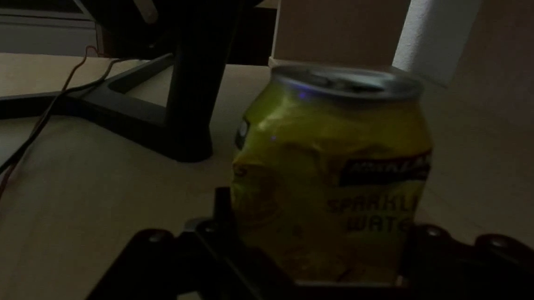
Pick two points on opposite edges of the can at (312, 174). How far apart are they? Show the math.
Physical size ≈ 6.6 cm
Opposite edges: (233, 169), (424, 182)
Size in pixels = √((424 − 233)² + (182 − 169)²) = 191 px
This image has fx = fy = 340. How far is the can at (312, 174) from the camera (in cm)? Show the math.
Distance = focal length × physical size ÷ size in pixels = 340 × 6.6 ÷ 191 = 11.7 cm
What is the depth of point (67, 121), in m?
0.356
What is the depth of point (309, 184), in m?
0.118
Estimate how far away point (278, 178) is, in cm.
12.0
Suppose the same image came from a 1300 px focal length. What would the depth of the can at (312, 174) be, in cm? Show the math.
Distance = focal length × physical size ÷ size in pixels = 1300 × 6.6 ÷ 191 = 44.9 cm
